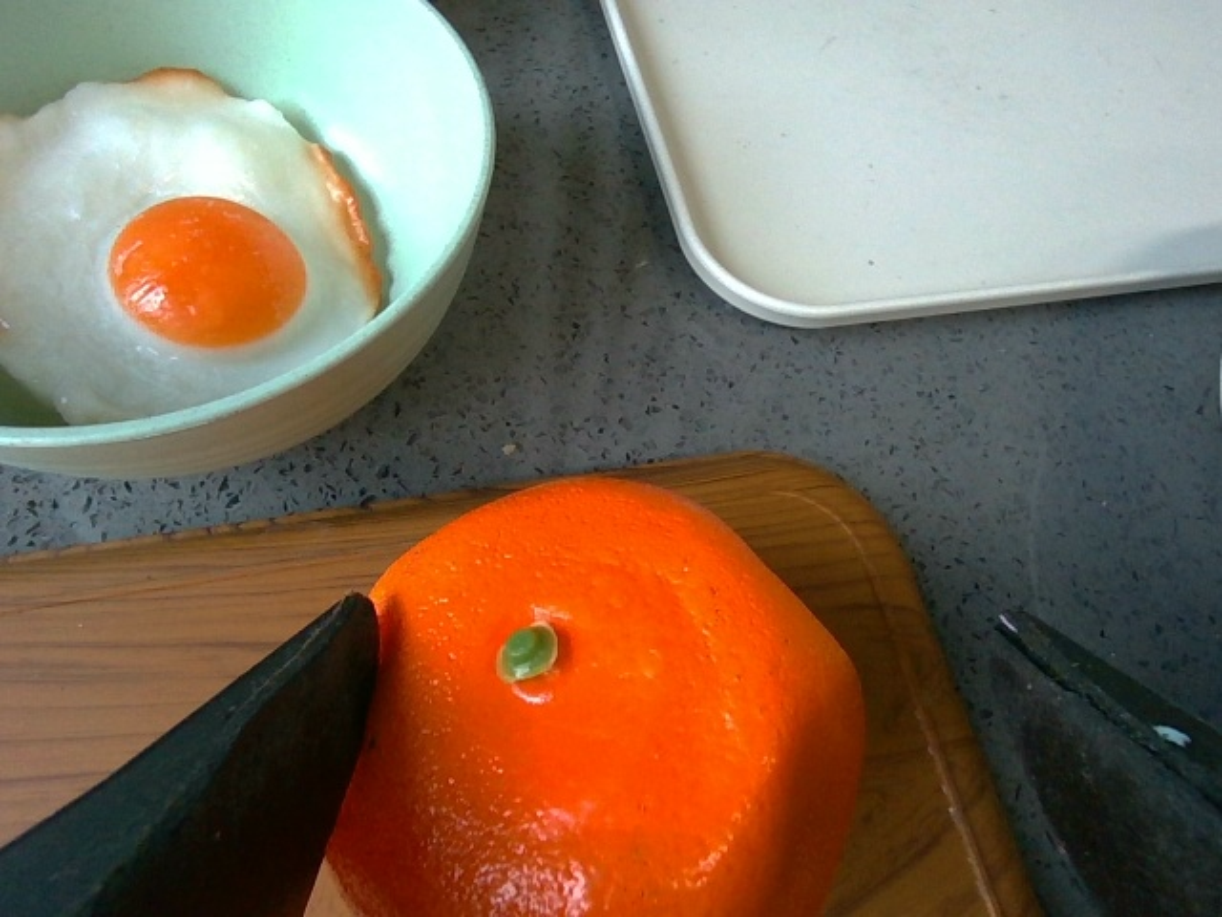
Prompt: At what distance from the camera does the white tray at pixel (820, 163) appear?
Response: 23.3 centimetres

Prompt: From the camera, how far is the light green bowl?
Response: 17.4 centimetres

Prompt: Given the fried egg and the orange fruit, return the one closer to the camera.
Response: The orange fruit

